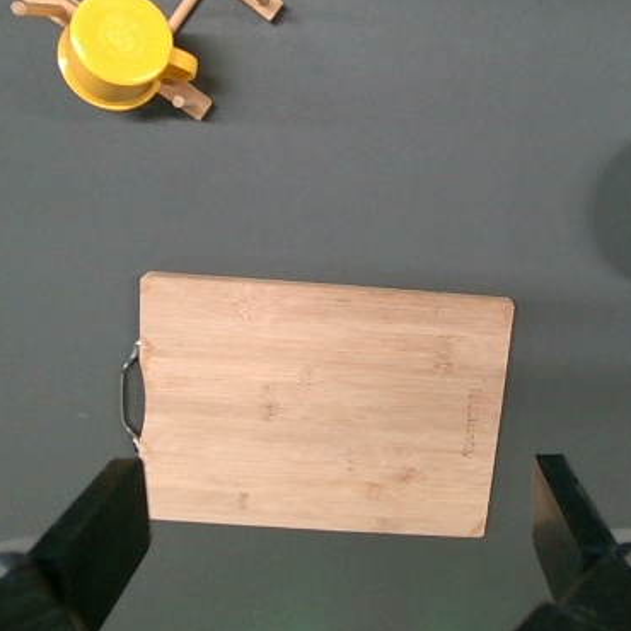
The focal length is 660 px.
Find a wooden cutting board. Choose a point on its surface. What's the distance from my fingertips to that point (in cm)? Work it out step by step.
Where the fingertips would meet: at (342, 499), depth ≈ 16.4 cm
Wooden cutting board: at (307, 405), depth ≈ 60.5 cm
Forward = object depth - fingertip depth = 60.5 - 16.4 = 44.1 cm
Right of the fingertips ≈ -5.9 cm
Down from the fingertips ≈ 8.0 cm
Total distance = √(forward² + right² + down²) = √(44.1² + (-5.9)² + 8.0²) = 45.2 cm
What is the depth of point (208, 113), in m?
0.562
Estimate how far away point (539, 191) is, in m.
0.585
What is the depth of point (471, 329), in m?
0.593
